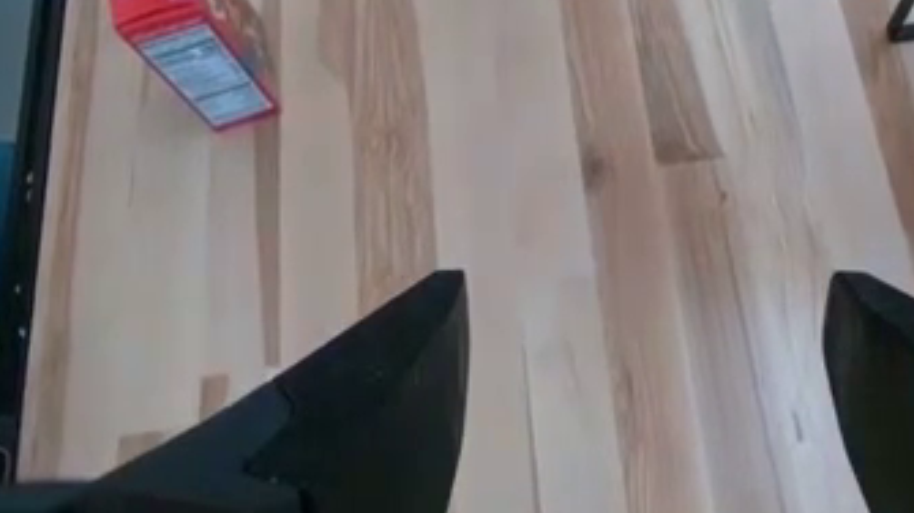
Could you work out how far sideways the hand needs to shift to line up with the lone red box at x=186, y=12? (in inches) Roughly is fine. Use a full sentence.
The side-to-side move that centers the gripper on the lone red box at x=186, y=12 is 8 inches to the left.

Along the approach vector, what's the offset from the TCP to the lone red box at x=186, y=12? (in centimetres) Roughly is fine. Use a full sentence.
The lone red box at x=186, y=12 lies ahead of the gripper tips, along the gripper axis, by 34 centimetres.

